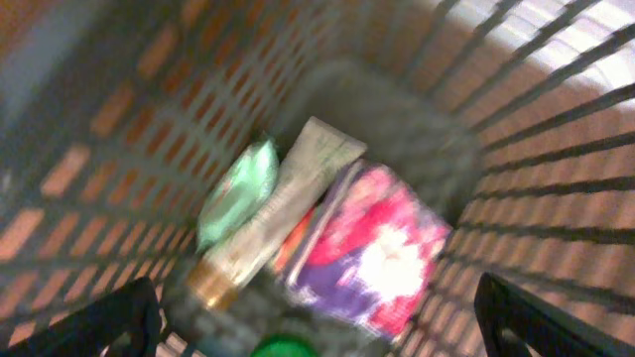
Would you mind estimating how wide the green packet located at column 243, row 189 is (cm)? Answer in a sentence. A gripper closing on the green packet located at column 243, row 189 needs an opening of about 4.5 cm.
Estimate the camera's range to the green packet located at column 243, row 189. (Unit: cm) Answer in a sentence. From the look of it, the green packet located at column 243, row 189 is 30.5 cm from the camera.
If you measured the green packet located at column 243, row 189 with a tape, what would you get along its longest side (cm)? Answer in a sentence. The object referred to as the green packet located at column 243, row 189 is roughly 11.2 cm long.
